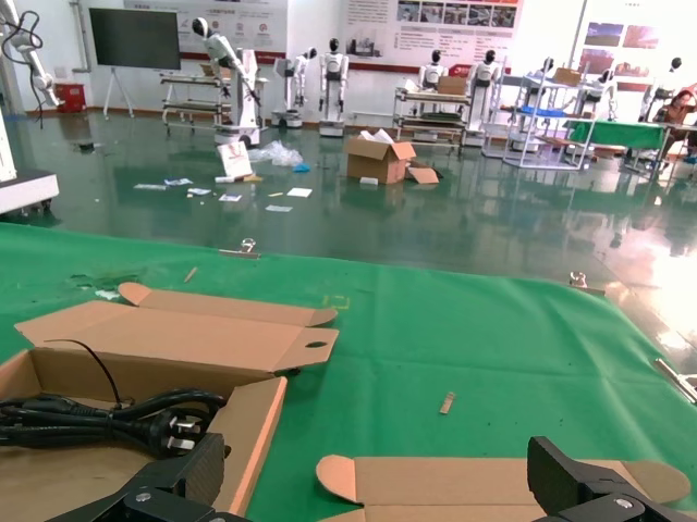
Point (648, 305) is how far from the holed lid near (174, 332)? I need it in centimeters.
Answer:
253.3 centimeters
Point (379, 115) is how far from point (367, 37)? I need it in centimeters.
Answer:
96.1 centimeters
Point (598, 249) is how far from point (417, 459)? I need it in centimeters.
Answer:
305.4 centimeters
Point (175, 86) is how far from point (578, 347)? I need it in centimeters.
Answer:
606.9 centimeters
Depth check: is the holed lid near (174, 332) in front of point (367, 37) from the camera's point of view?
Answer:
Yes
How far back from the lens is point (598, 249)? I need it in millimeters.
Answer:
2931 millimeters
